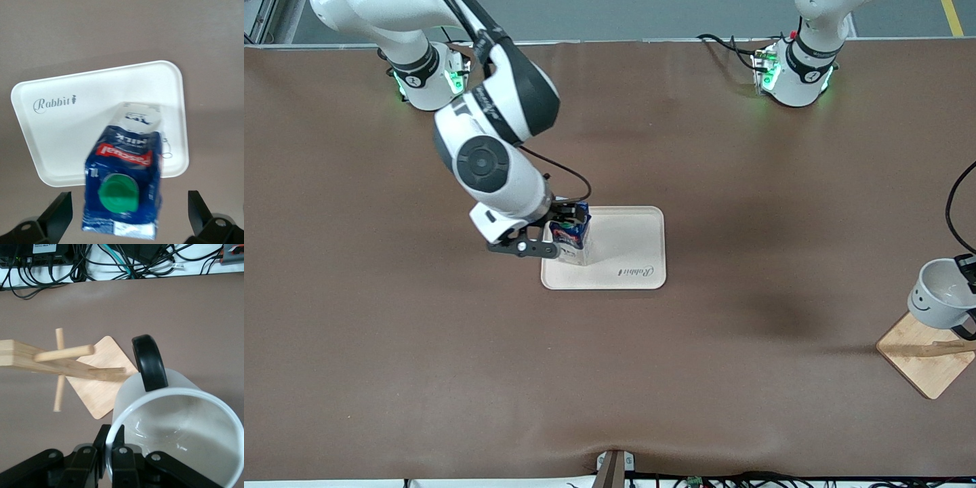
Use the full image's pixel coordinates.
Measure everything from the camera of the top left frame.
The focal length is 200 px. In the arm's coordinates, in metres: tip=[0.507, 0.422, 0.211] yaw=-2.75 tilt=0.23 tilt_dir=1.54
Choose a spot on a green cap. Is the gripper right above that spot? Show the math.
Green cap: pixel (121, 193)
Going straight down, the gripper lands at: (130, 194)
Offset right in the image ≈ -0.007 m
Offset up in the image ≈ 0.001 m
Image right, in the arm's axes = (cos(yaw), sin(yaw)) = (cos(-2.75), sin(-2.75)) = (-0.924, -0.382)
Image up, in the arm's axes = (-sin(yaw), cos(yaw)) = (0.382, -0.924)
Move = offset right · image right + offset up · image up = -0.007 · (-0.924, -0.382) + 0.001 · (0.382, -0.924) = (0.007, 0.002) m
New position = tip + move = (0.507, 0.422) + (0.007, 0.002) = (0.514, 0.424) m
Distance to move = √(0.007² + 0.002²) = 0.007 m
Lined up (within 0.02 m)? 0.007 < 0.02, so yes
